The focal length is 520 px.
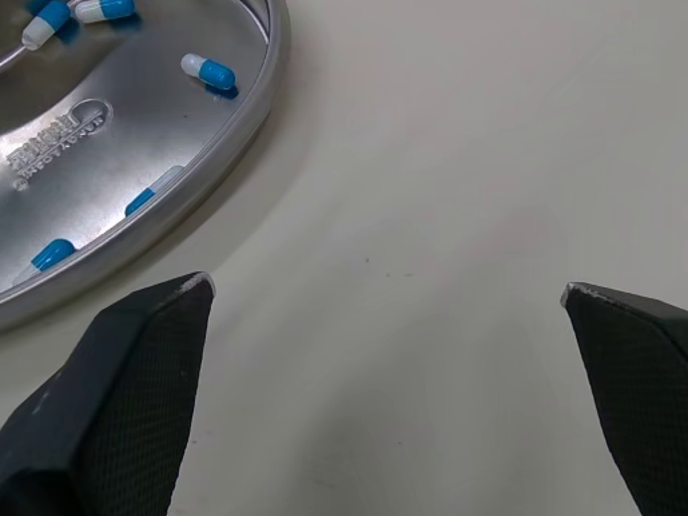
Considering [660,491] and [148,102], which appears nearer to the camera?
[660,491]

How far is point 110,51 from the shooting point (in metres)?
0.19

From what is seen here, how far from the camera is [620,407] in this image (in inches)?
3.23

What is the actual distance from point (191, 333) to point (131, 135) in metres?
0.11

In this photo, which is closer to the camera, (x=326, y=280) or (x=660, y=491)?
(x=660, y=491)

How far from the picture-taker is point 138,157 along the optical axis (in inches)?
6.73

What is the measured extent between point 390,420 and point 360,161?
83 mm

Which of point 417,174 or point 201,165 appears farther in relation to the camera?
point 417,174

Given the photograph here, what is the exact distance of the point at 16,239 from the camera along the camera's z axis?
6.27 inches

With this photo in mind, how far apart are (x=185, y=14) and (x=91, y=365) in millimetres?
168

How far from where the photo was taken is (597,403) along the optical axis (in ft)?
0.30

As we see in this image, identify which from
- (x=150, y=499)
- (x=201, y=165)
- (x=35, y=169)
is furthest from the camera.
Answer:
(x=35, y=169)

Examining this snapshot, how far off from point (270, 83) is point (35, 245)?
0.09 m

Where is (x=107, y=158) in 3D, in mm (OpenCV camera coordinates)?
(-78, -33, 171)

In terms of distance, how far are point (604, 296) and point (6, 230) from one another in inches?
6.58

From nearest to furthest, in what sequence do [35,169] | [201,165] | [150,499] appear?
[150,499] → [201,165] → [35,169]

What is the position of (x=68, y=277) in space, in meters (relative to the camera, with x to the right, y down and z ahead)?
(-0.069, 0.005, 0.131)

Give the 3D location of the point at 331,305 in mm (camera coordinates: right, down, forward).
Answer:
(-4, 14, 152)

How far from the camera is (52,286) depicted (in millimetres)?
130

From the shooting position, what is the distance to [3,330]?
0.15 m

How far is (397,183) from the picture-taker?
17.0 centimetres

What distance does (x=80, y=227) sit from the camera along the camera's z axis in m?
0.16

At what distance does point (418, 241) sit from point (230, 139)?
6.3 centimetres
